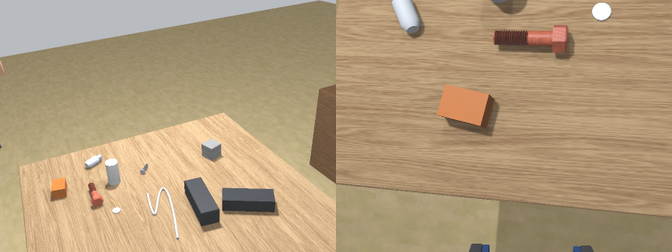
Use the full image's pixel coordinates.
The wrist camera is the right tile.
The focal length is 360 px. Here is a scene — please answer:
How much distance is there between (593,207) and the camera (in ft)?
1.16

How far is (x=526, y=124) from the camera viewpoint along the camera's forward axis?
0.37 meters

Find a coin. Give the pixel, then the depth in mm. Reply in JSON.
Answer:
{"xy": [602, 11], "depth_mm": 370}

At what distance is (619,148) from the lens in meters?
0.35

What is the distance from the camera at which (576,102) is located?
0.37 metres

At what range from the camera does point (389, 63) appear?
0.41 meters

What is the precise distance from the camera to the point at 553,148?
366mm

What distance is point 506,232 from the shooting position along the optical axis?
118.3 centimetres

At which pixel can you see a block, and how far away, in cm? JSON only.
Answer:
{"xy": [466, 106], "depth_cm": 36.2}

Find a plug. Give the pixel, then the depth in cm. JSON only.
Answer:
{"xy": [405, 10], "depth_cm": 39.2}

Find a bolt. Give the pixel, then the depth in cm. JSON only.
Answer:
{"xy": [535, 38], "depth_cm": 36.2}
